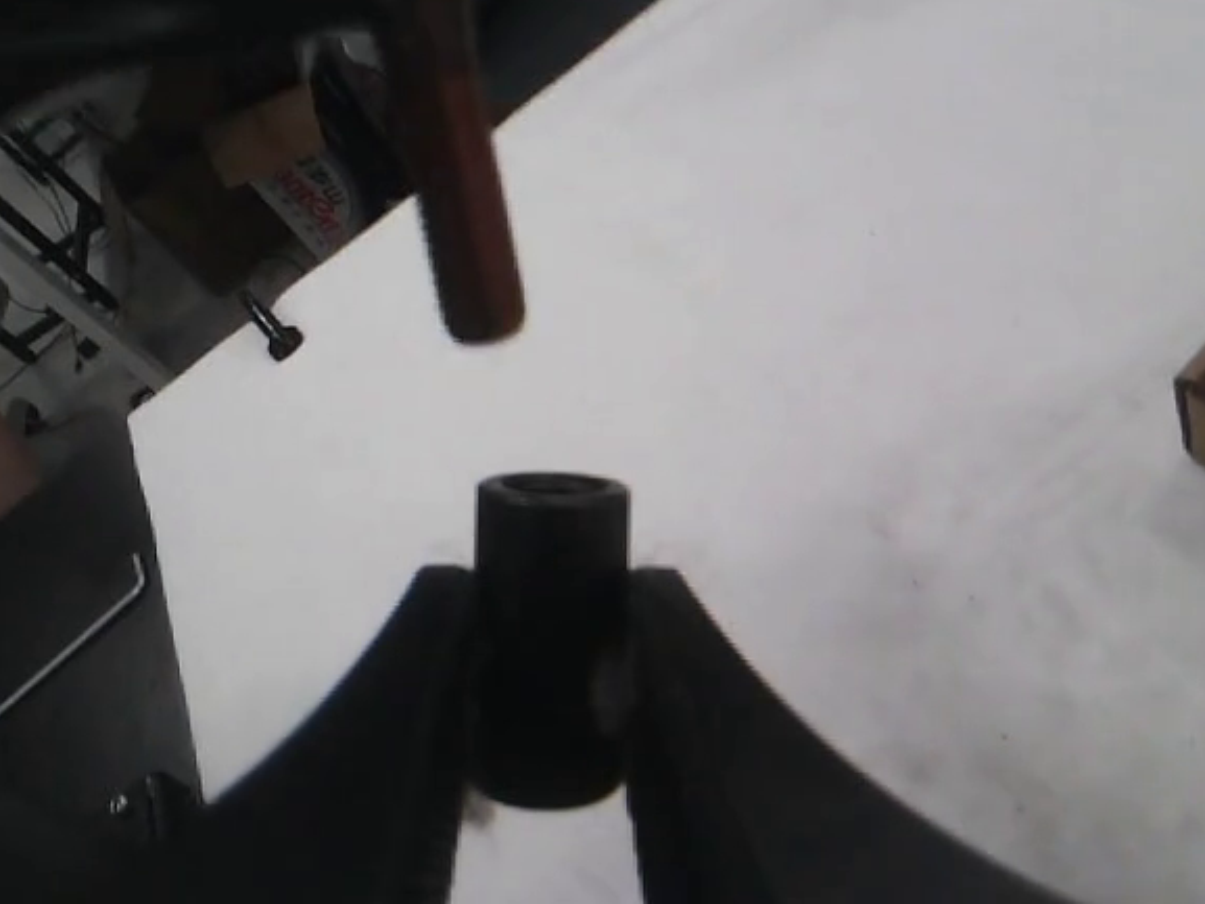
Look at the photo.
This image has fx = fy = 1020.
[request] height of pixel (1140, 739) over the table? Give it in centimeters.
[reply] ~0.0 centimetres.
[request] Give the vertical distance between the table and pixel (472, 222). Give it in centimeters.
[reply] ~27.3 centimetres.
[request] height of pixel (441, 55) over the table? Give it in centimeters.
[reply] ~28.6 centimetres.
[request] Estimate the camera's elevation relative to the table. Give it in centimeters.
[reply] ~32.7 centimetres.
